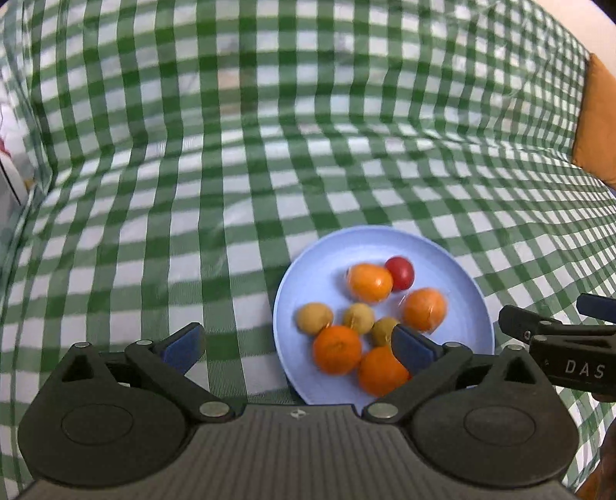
Q: What is the distance between the camera and pixel (139, 119)?
A) 14.2 inches B) 8.8 inches
A: A
Q: what depth is pixel (380, 99) at
A) 12.2 inches B) 8.5 inches C) 17.4 inches
A: C
Q: What's the depth of pixel (81, 130) in this frame?
A) 2.5 inches B) 7.5 inches C) 12.9 inches D) 4.4 inches
A: C
Q: Pixel (92, 398) from pixel (508, 297), distance?
A) 31.3 inches B) 14.5 inches
A: B
Q: What's the camera depth reading for pixel (508, 297)?
A) 10.6 inches B) 6.2 inches
A: A
Q: Distance between pixel (81, 130) and pixel (139, 119) please
A) 8.6 inches B) 3.0 inches C) 6.1 inches D) 4.3 inches
A: D
Q: Depth-wise, how much farther is pixel (126, 175) than pixel (92, 398)?
A) 11.3 inches B) 18.2 inches
A: A
